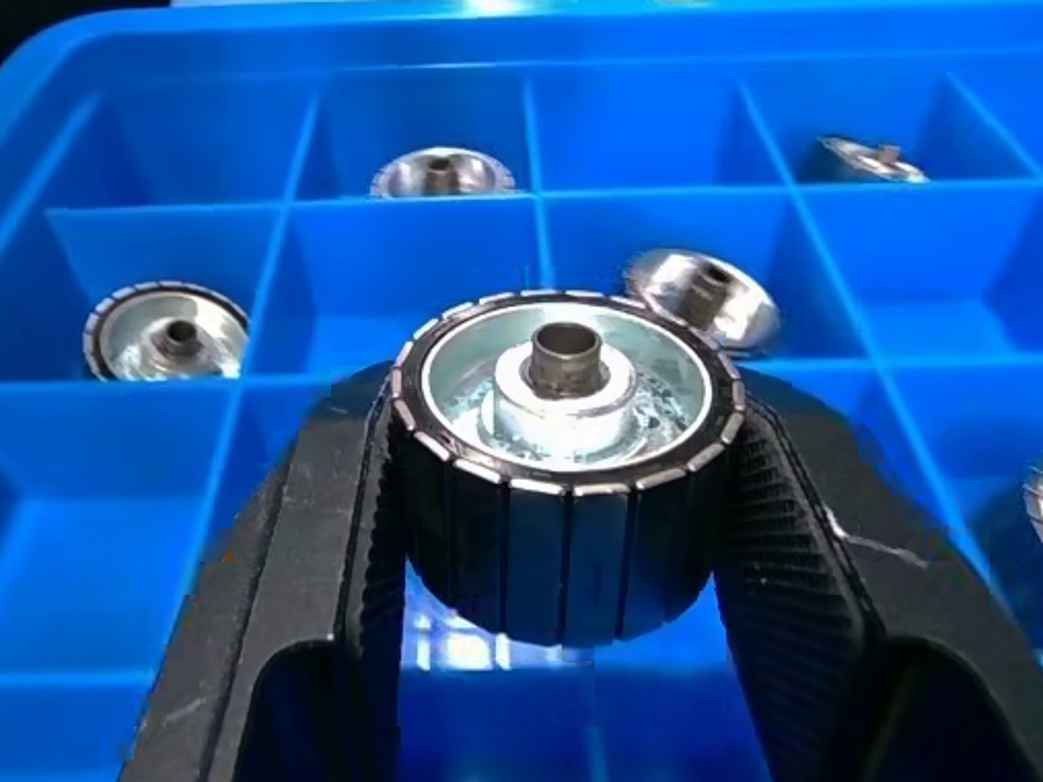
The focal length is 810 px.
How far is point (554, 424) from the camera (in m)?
0.077
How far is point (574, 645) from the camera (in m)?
0.080
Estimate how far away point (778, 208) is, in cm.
17.4
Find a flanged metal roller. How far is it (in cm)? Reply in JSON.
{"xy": [566, 422], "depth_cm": 7.7}
